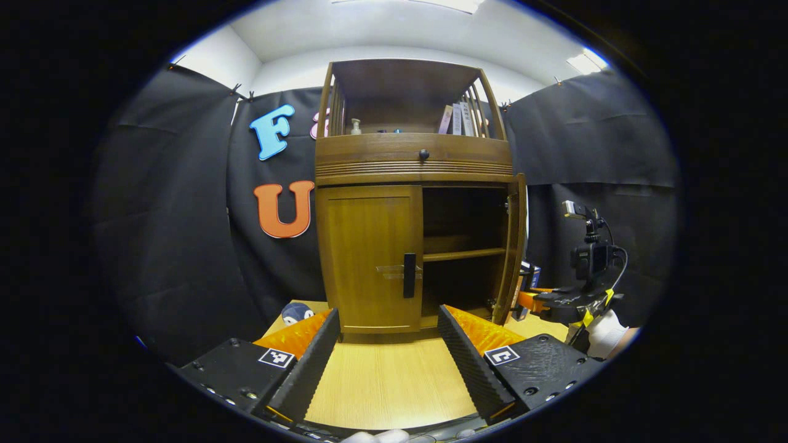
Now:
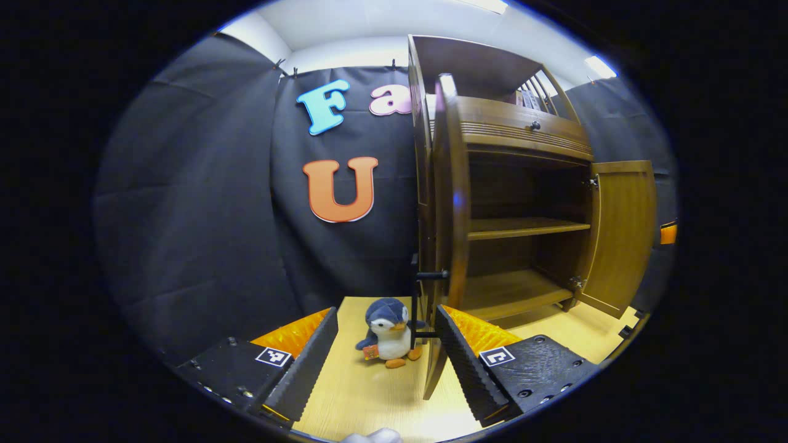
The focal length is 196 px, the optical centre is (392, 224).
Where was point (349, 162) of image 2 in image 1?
[291, 186]
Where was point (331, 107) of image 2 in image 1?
[277, 133]
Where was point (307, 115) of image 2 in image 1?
[257, 141]
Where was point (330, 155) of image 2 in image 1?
[275, 179]
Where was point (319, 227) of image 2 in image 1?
[268, 242]
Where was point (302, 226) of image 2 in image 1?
[255, 240]
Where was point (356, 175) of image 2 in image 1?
[296, 197]
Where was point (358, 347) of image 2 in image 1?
hidden
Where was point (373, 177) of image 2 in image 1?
[309, 199]
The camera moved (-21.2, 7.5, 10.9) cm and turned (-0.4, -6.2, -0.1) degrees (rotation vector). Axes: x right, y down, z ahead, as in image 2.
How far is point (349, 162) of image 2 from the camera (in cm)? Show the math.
Match in image 1: (291, 186)
Lens distortion: too large to triangulate
Depth ≈ 75.8 cm
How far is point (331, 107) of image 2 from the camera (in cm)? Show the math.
Match in image 1: (277, 133)
Lens distortion: too large to triangulate
Depth ≈ 71.7 cm
